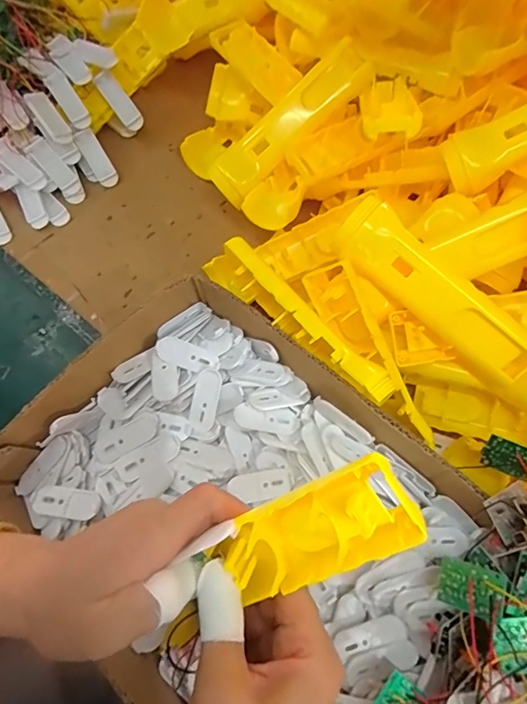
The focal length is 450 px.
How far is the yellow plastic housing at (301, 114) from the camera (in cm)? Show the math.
Edge pixels: (220, 191), (359, 57)
Physical size ≈ 17.3 cm
Size in the image = sqrt((359 - 220)^2 + (191 - 57)^2) = 193 px
Distance = focal length * physical size / size in the image = 450 * 17.3 / 193 = 40.3 cm
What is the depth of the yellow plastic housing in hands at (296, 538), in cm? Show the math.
Edge pixels: (167, 629), (424, 518)
Physical size ≈ 13.3 cm
Size in the image = sqrt((424 - 167)^2 + (629 - 518)^2) = 280 px
Distance = focal length * physical size / size in the image = 450 * 13.3 / 280 = 21.4 cm
